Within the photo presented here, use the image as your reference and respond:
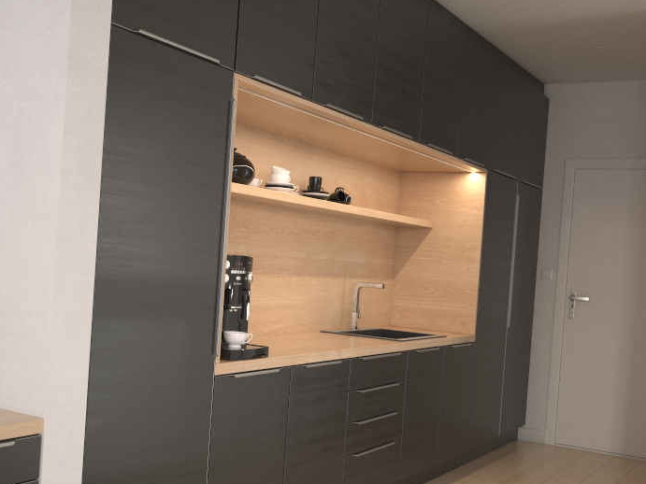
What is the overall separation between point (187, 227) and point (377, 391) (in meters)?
1.66

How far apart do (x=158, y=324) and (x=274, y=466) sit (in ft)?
3.12

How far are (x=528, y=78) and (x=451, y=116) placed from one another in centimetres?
157

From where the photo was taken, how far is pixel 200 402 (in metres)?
2.90

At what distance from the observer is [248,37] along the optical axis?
3.05 m

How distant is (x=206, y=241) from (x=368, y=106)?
4.27 ft

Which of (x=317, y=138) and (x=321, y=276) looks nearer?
(x=317, y=138)

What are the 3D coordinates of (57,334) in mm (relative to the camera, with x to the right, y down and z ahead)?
(-751, 264, 2348)

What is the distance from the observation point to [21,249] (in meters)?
2.41

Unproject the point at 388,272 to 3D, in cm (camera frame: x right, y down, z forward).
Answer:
(43, 20, 543)

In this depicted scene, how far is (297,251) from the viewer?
449cm

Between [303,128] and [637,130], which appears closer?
[303,128]

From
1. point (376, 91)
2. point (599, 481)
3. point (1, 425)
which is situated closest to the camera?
point (1, 425)

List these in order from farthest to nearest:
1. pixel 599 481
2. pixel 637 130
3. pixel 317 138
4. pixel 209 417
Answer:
pixel 637 130 → pixel 599 481 → pixel 317 138 → pixel 209 417

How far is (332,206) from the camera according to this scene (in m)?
4.28

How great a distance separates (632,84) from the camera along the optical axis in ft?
19.6

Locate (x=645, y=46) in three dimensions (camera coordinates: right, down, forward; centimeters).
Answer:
(198, -120, 511)

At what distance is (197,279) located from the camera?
2.86 metres

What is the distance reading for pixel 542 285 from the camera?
6.22 meters

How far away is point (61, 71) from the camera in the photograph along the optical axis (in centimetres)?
236

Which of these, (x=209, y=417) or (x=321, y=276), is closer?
(x=209, y=417)

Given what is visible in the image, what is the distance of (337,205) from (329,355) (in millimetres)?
956

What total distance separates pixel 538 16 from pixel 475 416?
2.47 meters
